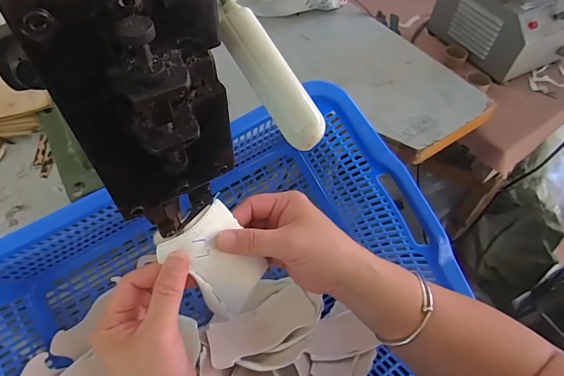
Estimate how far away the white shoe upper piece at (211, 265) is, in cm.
30.0
